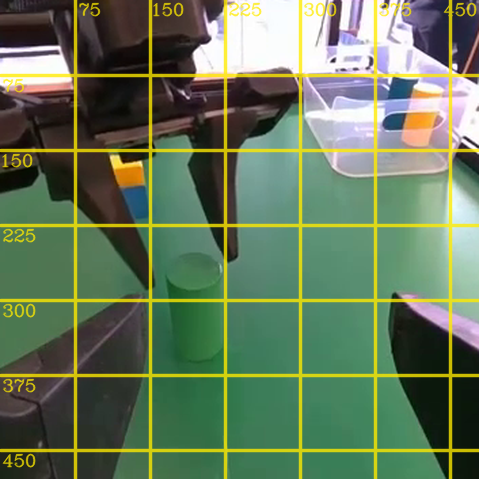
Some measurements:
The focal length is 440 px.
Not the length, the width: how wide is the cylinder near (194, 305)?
2.9 centimetres
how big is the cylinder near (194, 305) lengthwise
6.5 centimetres
